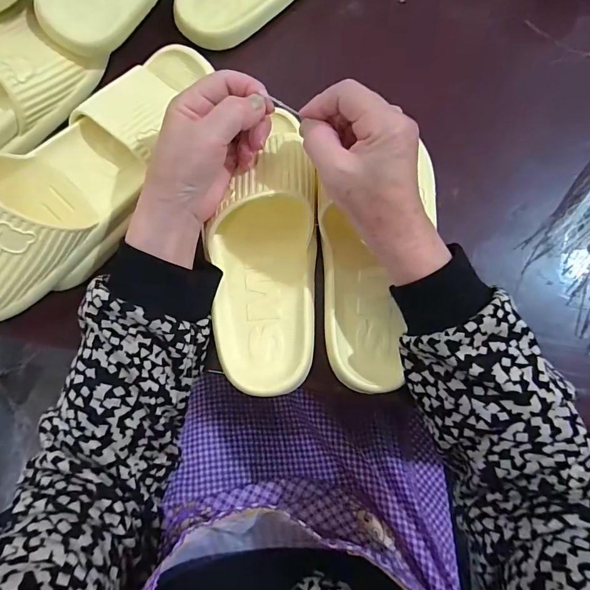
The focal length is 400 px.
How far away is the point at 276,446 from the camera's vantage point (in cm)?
55.7

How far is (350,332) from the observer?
342 mm

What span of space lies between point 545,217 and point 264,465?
1.406ft

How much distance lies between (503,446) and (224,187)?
0.274 metres

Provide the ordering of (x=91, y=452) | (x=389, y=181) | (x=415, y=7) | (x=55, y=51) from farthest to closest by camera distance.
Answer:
(x=415, y=7), (x=55, y=51), (x=91, y=452), (x=389, y=181)

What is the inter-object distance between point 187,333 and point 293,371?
9.0 centimetres

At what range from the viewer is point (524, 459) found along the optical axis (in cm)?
28.5

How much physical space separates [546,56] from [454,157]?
134 millimetres

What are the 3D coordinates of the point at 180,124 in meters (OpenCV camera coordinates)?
(-0.079, -0.118, 0.265)

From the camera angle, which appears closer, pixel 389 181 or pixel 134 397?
pixel 389 181

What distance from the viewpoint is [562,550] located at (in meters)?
0.253

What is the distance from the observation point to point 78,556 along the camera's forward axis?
9.56 inches

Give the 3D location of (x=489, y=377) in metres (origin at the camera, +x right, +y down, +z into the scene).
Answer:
(0.126, 0.052, 0.272)

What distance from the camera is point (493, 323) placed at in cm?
27.6

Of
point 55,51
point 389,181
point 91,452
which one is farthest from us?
point 55,51

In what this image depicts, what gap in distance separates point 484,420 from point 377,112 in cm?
21.4

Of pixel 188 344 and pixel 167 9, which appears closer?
pixel 188 344

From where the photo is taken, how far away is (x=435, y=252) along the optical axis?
279 millimetres

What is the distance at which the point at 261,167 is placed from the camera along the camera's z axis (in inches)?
12.65

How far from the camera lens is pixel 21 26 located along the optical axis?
34.1 centimetres

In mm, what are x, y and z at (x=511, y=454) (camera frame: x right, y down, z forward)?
(147, 107, 291)

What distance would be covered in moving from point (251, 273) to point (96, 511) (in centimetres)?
20.3
